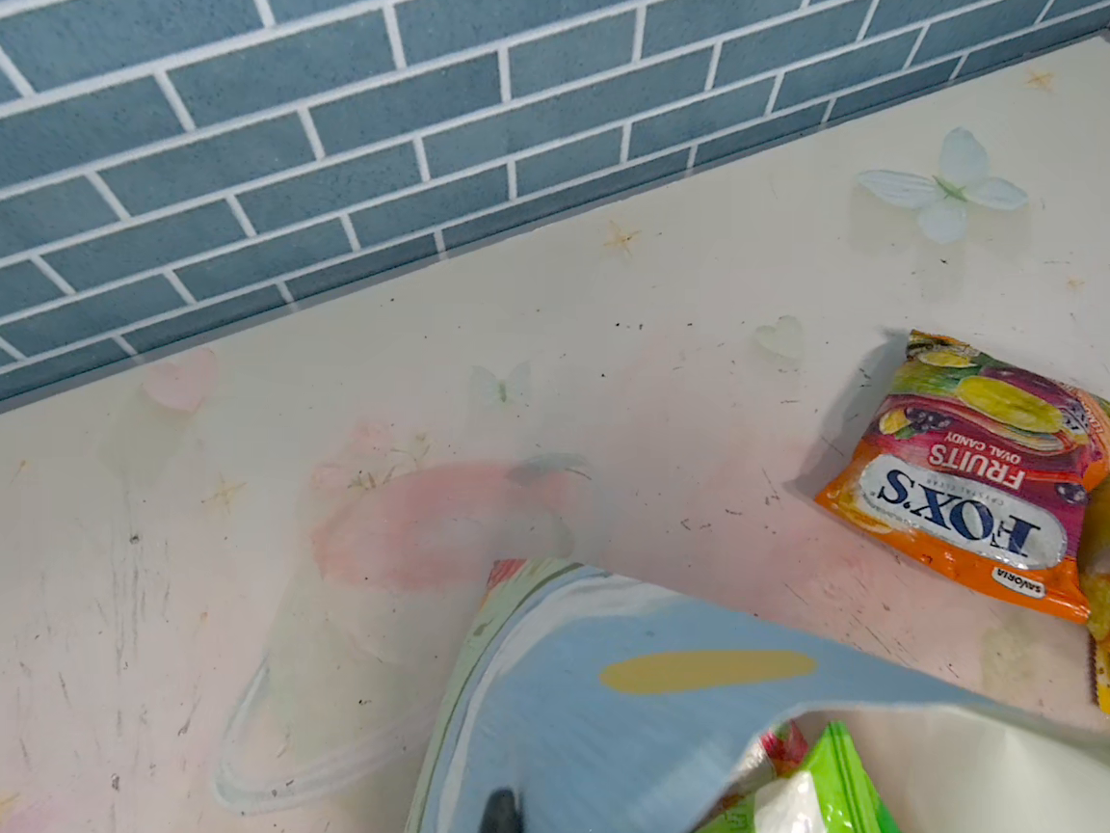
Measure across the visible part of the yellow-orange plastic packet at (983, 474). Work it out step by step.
Real size ~ 12.5 cm
Edges: (944, 575), (1025, 370)
Apparent size = sqrt((1025 - 944)**2 + (575 - 370)**2) = 220 px
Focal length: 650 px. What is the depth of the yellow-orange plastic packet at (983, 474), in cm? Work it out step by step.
Distance from the camera = focal length * real size / apparent size = 650 * 12.5 / 220 = 36.9 cm
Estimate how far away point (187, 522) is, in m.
0.42
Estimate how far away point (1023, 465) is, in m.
0.34
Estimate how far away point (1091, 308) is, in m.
0.45
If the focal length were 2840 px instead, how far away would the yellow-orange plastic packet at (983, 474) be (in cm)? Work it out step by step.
Distance from the camera = focal length * real size / apparent size = 2840 * 12.5 / 220 = 161.4 cm
